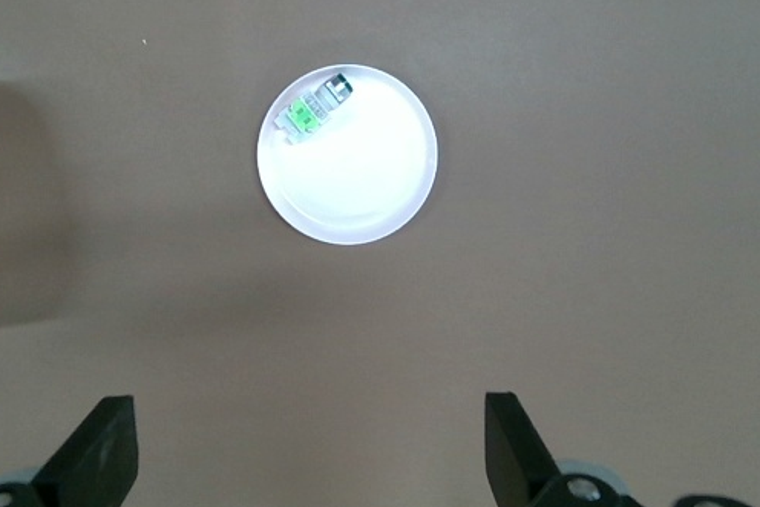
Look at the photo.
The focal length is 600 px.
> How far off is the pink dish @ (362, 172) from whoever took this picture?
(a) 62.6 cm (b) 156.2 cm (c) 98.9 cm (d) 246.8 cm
(a)
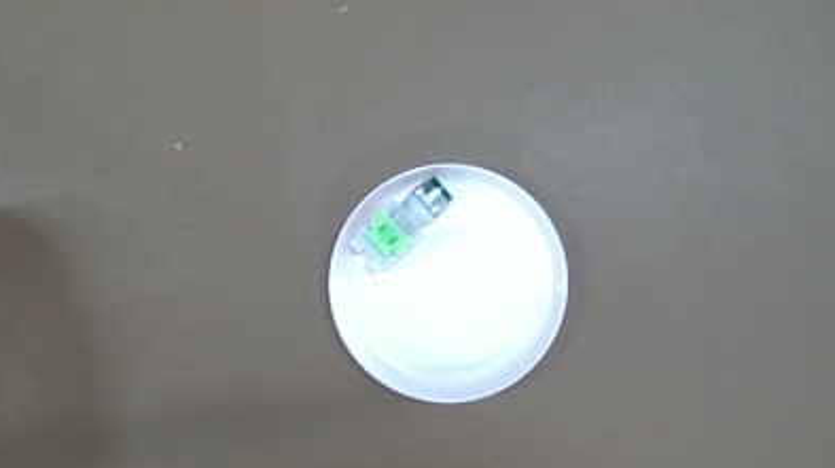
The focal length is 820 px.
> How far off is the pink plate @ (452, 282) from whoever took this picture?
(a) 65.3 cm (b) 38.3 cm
(a)
